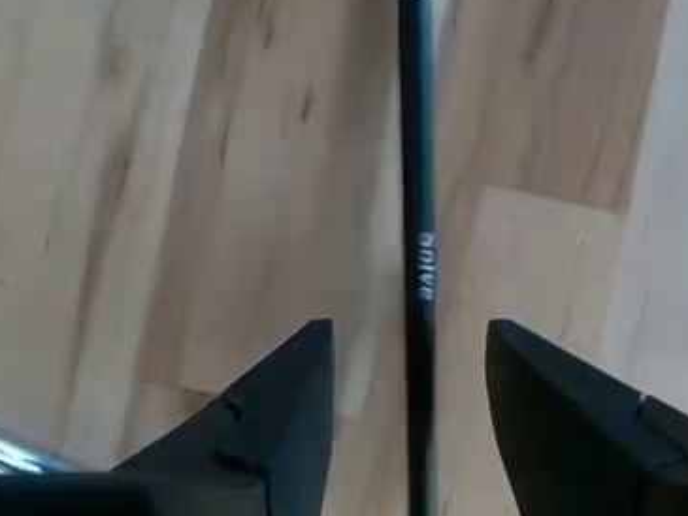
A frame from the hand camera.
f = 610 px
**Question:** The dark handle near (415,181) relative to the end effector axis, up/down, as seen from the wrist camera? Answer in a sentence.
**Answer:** You need 1 inch up.

